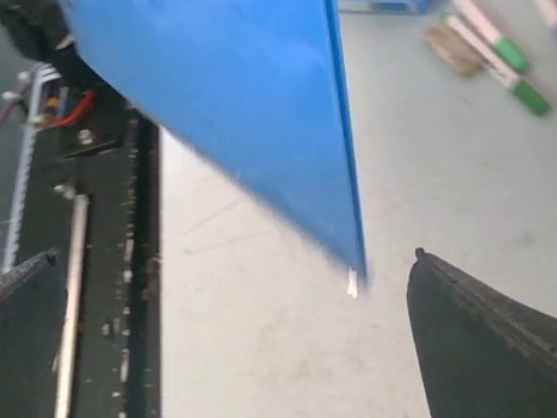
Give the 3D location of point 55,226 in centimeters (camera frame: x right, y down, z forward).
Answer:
(-20.2, 1.6, 53.5)

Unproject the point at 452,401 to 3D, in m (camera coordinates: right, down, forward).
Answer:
(0.034, 0.037, 0.120)

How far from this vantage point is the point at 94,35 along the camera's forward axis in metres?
0.264

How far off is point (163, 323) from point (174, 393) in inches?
2.16

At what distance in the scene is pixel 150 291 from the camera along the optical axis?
48.2 centimetres

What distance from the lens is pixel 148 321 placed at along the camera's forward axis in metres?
0.470

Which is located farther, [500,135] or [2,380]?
[500,135]

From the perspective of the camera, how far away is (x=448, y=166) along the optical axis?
1.482 ft

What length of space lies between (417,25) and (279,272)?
0.246 m

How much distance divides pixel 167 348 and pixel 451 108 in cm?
28.3

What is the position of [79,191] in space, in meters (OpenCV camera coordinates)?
(-0.184, -0.016, 0.548)

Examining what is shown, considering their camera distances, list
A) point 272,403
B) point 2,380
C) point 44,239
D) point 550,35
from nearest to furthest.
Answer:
point 2,380
point 272,403
point 550,35
point 44,239

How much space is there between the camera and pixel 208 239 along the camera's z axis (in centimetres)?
48.5

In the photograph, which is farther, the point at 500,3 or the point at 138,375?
the point at 500,3

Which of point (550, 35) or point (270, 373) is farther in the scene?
point (550, 35)

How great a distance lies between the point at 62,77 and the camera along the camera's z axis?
59.1 centimetres

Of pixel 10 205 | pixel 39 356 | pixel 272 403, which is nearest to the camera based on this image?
pixel 39 356

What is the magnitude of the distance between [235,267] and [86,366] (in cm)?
13.9

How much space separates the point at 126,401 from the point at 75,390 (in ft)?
0.151

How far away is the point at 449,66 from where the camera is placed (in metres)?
0.487

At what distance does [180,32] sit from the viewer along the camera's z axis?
185 millimetres

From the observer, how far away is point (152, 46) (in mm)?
210

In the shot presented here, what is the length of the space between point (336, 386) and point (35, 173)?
14.07 inches
